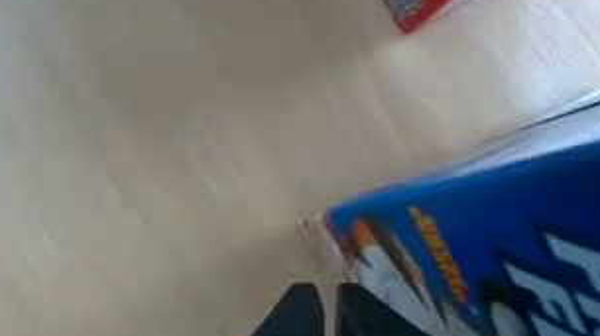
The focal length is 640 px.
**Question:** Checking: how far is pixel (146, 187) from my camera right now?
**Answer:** It's roughly 15.2 centimeters from the lens.

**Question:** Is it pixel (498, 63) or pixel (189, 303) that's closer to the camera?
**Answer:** Pixel (189, 303) is the nearer one.

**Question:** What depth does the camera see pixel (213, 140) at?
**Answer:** 15.7 centimeters, roughly.

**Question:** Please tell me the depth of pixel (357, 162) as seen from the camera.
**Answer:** Close to 16.4 centimeters.

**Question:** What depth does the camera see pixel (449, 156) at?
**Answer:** The camera is 17.0 centimeters from pixel (449, 156).

